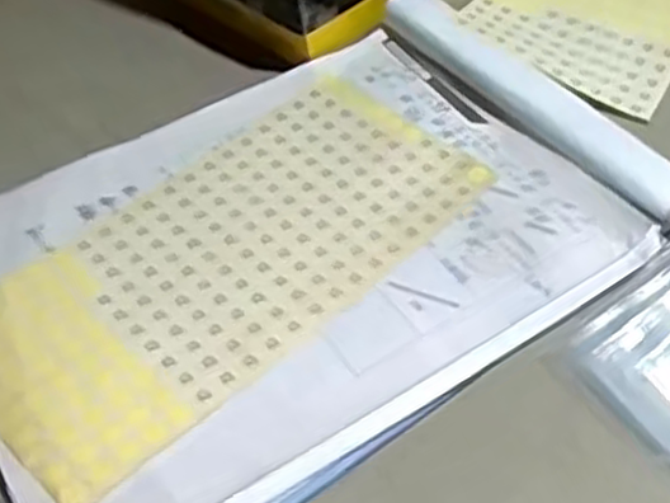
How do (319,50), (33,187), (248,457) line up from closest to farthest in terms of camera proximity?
(248,457) < (33,187) < (319,50)

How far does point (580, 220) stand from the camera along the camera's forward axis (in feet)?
1.388

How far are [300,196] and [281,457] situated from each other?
0.145 metres

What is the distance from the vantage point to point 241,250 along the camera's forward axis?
44.1cm

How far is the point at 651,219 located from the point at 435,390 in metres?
0.130

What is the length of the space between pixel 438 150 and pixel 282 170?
3.13 inches

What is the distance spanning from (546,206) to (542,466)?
130mm

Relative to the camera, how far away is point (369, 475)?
0.365 metres

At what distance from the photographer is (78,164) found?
0.482 m

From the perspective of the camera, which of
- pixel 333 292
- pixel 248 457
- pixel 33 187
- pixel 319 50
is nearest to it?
pixel 248 457

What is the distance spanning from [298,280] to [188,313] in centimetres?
5.0

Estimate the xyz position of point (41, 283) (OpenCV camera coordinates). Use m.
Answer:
(-0.130, 0.014, 0.432)

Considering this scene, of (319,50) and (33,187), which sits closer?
(33,187)

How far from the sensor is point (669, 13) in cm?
51.1

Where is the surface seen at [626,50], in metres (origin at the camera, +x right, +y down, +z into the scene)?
(0.164, -0.113, 0.508)

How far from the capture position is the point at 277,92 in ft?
1.671

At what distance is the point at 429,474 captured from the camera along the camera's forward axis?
0.366m

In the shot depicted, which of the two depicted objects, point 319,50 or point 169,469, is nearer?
point 169,469

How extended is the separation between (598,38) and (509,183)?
130 millimetres

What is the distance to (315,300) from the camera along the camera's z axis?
0.417 m

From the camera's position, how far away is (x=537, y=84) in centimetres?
49.2

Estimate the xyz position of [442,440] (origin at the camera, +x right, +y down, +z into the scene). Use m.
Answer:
(0.043, 0.076, 0.373)
